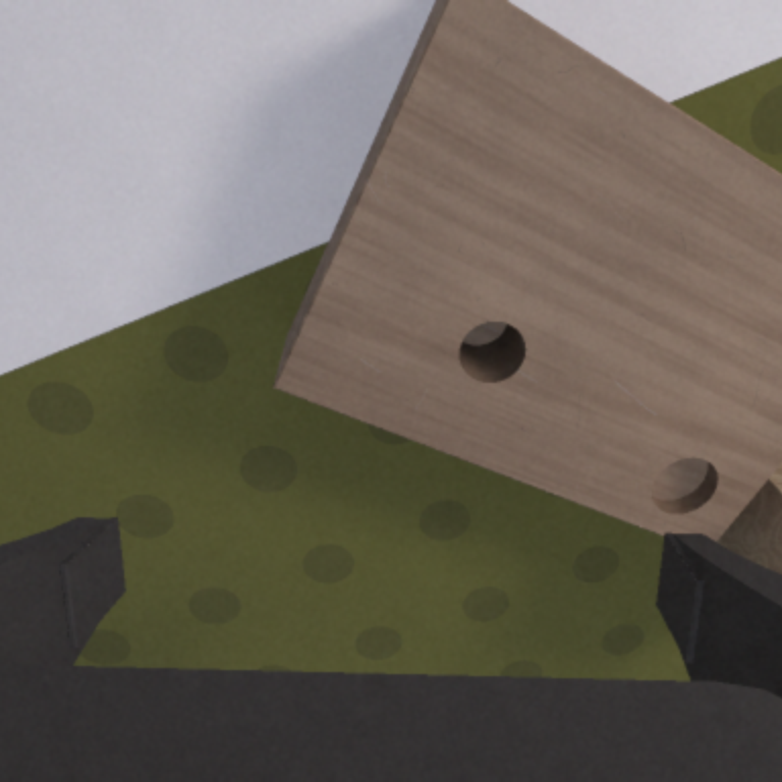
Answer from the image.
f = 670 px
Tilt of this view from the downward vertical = 28°
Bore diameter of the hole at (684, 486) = 19 millimetres
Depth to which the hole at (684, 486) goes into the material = 7 millimetres
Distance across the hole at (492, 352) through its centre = 16 millimetres
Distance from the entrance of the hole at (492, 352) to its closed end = 23 millimetres
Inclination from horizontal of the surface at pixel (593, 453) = 0°
